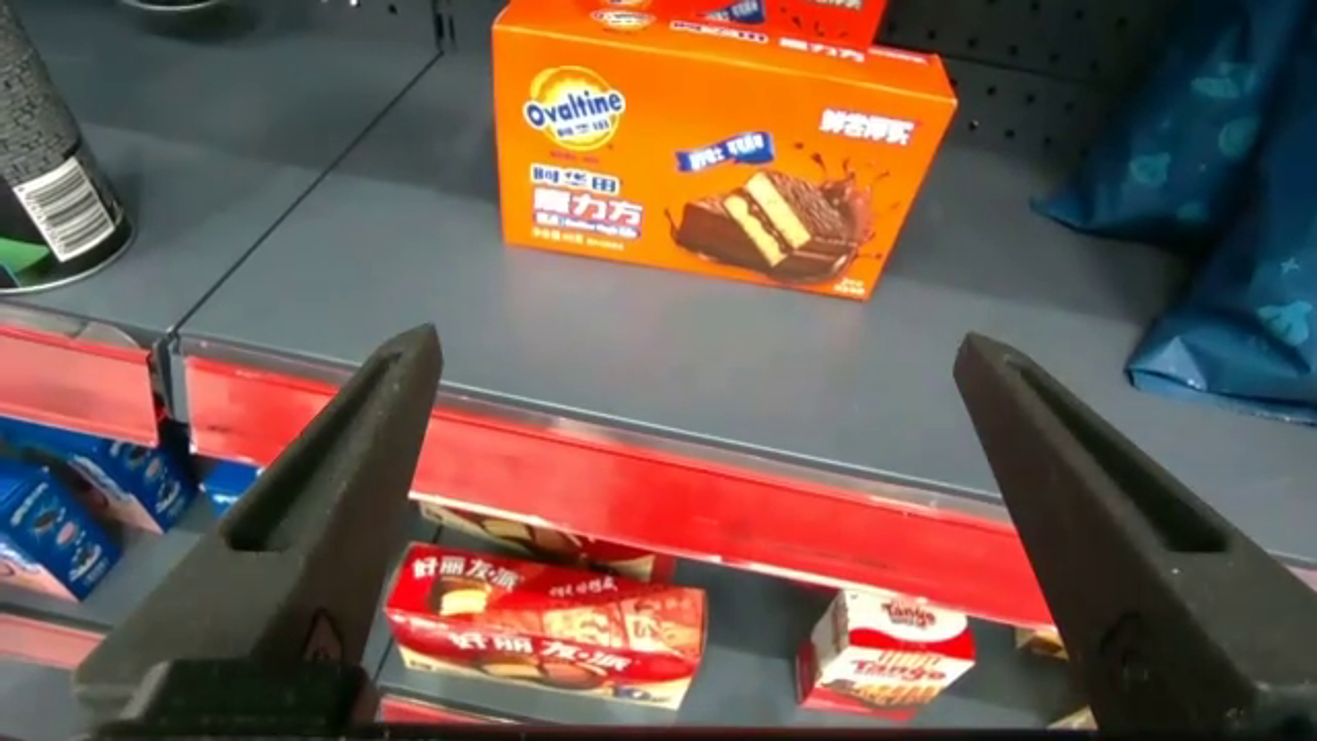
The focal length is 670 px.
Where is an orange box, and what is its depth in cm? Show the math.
Location: (721, 147)
Opposite edges: (494, 108), (922, 177)
Size in pixels = √((922 − 494)² + (177 − 108)²) = 434 px
Actual size ≈ 17.4 cm
Distance from the camera = focal length × actual size ÷ size in pixels = 670 × 17.4 ÷ 434 = 26.9 cm
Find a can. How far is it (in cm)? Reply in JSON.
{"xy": [66, 227], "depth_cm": 25.8}
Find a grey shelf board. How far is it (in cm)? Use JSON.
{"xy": [778, 373], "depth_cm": 28.1}
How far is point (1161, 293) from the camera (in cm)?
36.1
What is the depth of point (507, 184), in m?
0.29
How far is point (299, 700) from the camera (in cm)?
5.9
